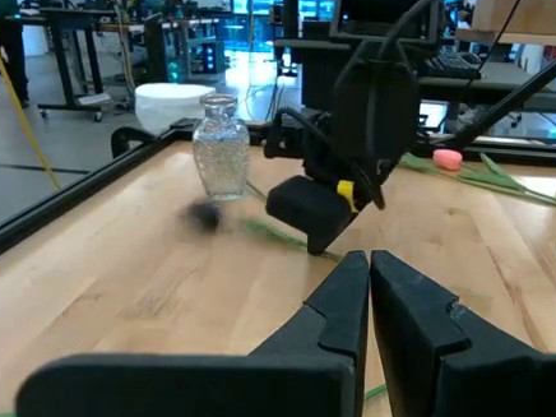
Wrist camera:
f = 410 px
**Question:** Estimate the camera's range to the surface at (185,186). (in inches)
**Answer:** 23

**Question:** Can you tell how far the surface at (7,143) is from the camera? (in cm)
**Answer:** 368

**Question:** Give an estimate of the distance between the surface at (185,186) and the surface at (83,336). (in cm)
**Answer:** 29

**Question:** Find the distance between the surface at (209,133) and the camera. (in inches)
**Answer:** 20

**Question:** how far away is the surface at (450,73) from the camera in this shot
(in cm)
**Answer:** 113

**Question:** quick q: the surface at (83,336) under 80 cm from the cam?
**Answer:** yes

